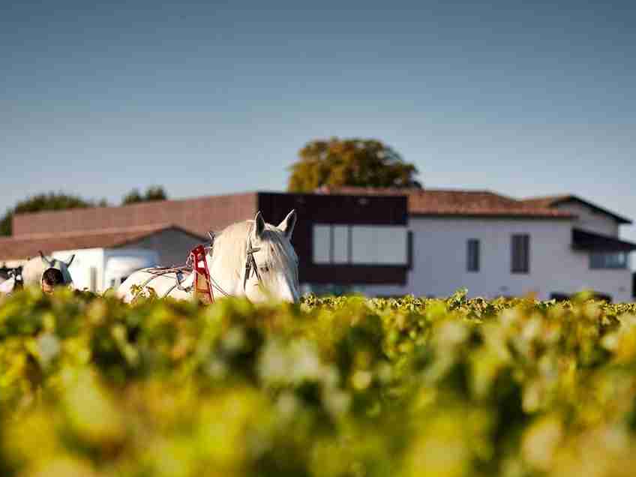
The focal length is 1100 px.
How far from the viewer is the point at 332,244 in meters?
63.5

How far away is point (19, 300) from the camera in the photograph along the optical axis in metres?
5.68

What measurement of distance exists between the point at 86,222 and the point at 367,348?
75869mm

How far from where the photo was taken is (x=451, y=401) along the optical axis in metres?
3.83

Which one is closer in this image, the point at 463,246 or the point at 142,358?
the point at 142,358

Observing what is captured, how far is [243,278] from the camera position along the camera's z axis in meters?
11.4

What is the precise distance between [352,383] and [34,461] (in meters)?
1.98

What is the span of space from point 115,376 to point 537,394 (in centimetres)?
178

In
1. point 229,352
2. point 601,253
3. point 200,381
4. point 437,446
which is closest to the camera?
point 437,446

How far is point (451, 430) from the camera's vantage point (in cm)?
250

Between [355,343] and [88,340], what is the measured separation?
4.06ft

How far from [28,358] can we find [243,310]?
1.08 m

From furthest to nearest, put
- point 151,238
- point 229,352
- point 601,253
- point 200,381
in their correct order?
point 601,253 → point 151,238 → point 229,352 → point 200,381

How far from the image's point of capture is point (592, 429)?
12.8ft

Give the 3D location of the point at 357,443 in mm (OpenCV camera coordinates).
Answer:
(108, 562, 3009)

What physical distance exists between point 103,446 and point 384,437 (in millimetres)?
707

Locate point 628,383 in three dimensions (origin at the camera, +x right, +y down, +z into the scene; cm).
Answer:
(98, 46, 348)

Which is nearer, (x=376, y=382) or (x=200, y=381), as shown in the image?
(x=200, y=381)

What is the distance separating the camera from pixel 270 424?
2668 mm

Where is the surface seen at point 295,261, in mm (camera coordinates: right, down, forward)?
(-243, 243, 11682)

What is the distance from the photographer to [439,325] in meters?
5.52

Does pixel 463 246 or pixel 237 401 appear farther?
pixel 463 246

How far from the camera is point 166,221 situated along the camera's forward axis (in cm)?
7153
